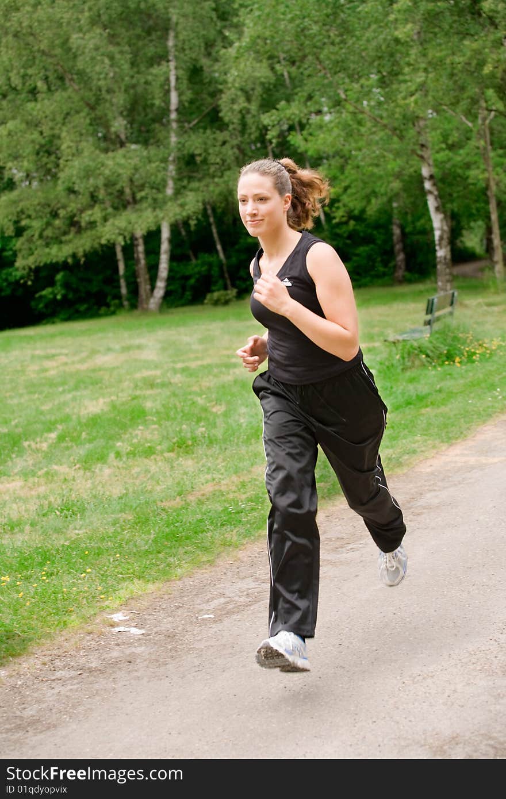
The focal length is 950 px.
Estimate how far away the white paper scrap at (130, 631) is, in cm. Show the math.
Endpoints: (113, 628), (144, 632)
Real size ≈ 16.4 cm
Size in the image = sqrt((144 - 113)^2 + (632 - 628)^2) = 31 px
Distance from the camera = focal length * real size / size in the image = 950 * 16.4 / 31 = 502.6 cm
